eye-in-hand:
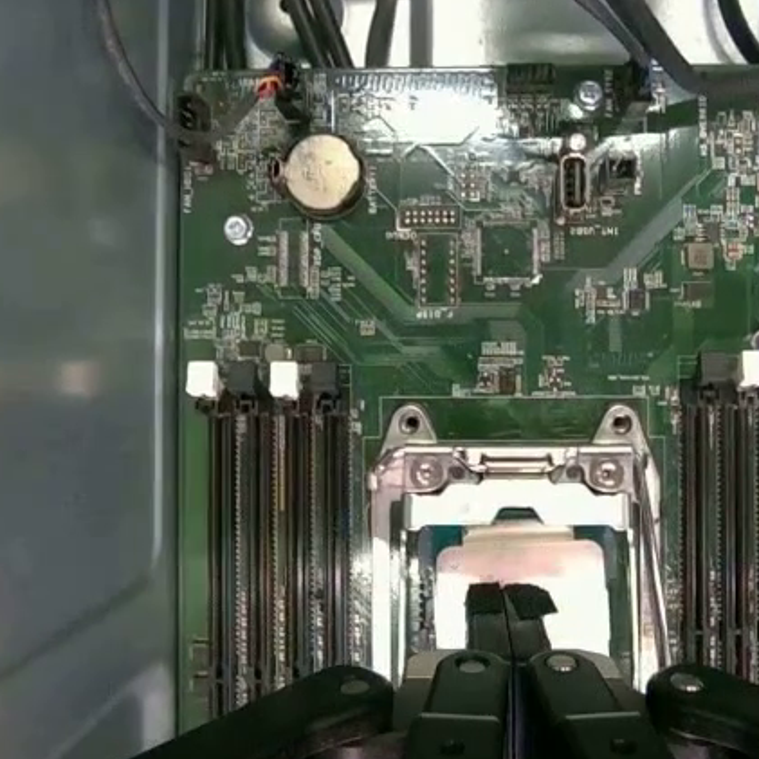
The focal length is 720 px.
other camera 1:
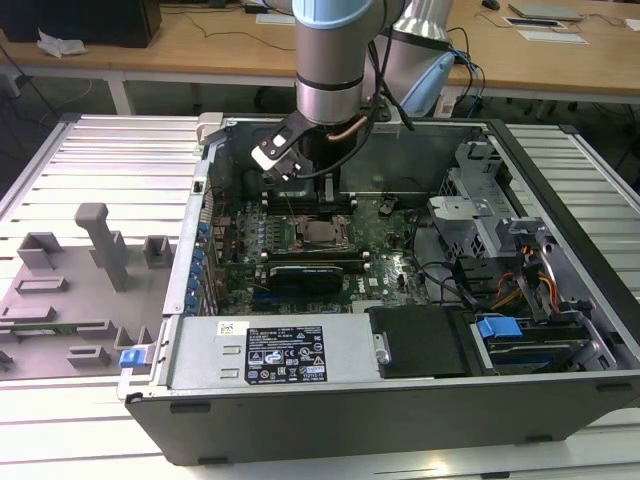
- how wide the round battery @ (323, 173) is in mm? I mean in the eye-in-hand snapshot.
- 22 mm
